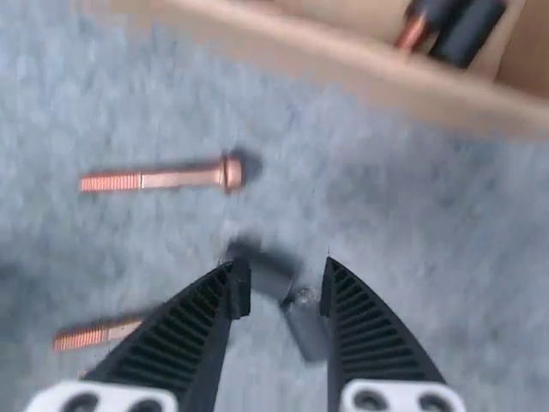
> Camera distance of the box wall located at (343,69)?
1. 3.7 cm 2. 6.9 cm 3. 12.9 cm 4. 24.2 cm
3. 12.9 cm
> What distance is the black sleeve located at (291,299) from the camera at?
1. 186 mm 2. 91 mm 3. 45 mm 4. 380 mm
1. 186 mm
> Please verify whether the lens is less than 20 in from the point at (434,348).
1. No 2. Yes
2. Yes
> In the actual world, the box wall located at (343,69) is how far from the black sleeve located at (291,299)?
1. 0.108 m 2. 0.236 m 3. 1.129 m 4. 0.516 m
1. 0.108 m
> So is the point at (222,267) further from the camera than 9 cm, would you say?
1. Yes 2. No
1. Yes
